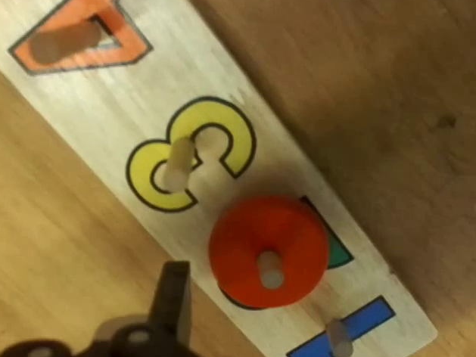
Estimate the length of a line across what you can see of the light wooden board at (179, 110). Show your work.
Physical size ≈ 5.7 cm
Opposite edges: (102, 182), (234, 60)
Apparent size = √((234 - 102)² + (182 - 60)²) = 180 px
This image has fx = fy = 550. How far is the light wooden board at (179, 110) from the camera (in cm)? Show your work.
Distance = focal length × physical size / apparent size = 550 × 5.7 / 180 = 17.4 cm
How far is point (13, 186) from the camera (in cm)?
18.1
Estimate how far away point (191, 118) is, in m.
0.170
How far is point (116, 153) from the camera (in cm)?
17.5
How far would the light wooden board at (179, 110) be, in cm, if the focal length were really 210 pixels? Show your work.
Distance = focal length × physical size / apparent size = 210 × 5.7 / 180 = 6.7 cm
